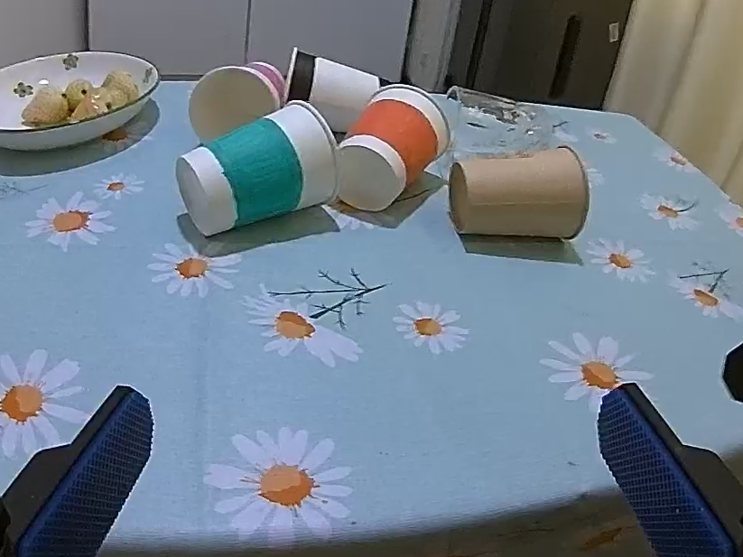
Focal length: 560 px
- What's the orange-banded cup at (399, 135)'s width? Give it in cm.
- ~6.0 cm
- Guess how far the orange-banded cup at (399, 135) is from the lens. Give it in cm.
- ~39.2 cm
